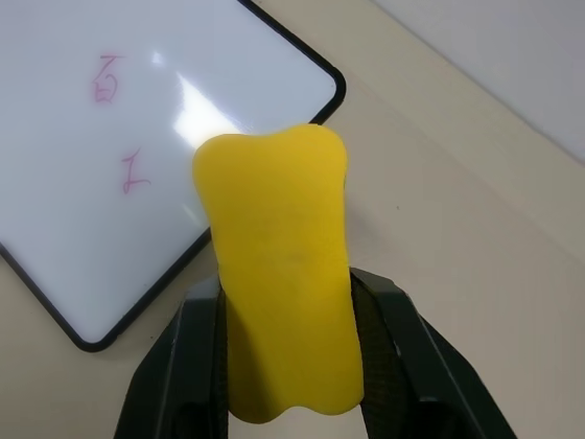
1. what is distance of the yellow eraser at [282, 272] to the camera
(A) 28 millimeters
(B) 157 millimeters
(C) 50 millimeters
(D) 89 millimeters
D
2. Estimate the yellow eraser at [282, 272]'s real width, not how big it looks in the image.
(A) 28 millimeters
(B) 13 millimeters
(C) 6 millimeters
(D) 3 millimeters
A
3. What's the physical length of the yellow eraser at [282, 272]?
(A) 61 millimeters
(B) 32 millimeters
A
